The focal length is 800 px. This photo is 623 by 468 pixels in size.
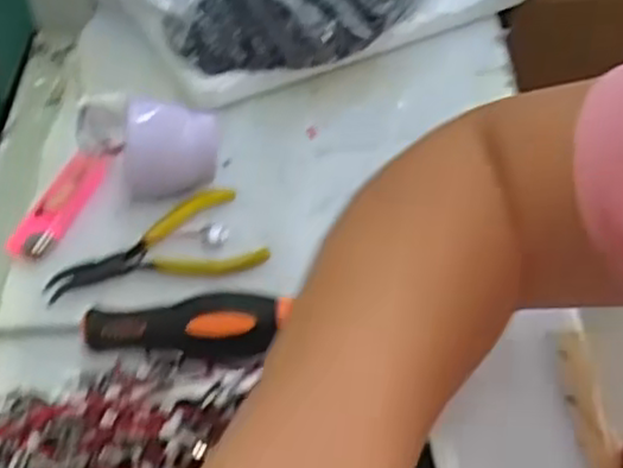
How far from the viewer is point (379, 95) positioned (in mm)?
539

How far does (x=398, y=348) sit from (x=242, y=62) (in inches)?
11.67

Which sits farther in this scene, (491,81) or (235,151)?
(491,81)

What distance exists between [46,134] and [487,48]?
31.7 cm

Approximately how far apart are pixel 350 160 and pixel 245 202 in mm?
77

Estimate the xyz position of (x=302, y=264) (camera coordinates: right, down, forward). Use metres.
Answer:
(-0.005, 0.017, 0.445)

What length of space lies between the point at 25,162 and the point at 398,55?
263 mm

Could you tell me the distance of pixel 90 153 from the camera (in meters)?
0.469

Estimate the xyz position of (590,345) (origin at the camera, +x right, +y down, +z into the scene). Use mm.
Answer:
(140, 55, 399)

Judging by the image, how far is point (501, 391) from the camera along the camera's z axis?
376 millimetres

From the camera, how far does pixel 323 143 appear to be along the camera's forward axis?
505 mm

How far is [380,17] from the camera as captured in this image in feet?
1.698

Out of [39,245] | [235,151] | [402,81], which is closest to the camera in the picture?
[39,245]

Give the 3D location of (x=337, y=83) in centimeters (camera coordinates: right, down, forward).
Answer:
(1.7, -10.2, 53.9)

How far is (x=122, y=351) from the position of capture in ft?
1.285

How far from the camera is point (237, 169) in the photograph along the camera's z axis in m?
0.480

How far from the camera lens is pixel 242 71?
51.3 cm

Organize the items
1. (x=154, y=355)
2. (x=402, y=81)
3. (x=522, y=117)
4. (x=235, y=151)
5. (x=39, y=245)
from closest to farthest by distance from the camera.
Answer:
(x=522, y=117), (x=154, y=355), (x=39, y=245), (x=235, y=151), (x=402, y=81)

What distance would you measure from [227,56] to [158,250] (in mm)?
149

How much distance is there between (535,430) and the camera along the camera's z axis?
36.8cm

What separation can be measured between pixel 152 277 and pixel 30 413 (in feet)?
0.368

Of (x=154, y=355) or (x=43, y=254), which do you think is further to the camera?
(x=43, y=254)

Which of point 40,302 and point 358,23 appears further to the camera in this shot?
point 358,23
